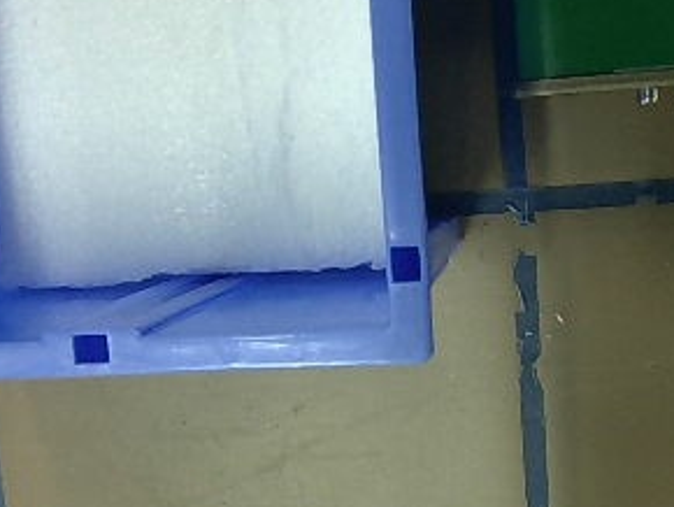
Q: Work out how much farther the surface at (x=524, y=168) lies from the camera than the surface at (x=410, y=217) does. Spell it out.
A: Five inches
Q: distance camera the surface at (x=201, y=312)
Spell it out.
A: Fourteen inches
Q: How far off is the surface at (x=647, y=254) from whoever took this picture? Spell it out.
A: Seventeen inches
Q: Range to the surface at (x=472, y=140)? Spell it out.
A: Seventeen inches
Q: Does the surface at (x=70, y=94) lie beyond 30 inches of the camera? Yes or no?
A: No
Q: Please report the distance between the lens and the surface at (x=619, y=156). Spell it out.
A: Seventeen inches
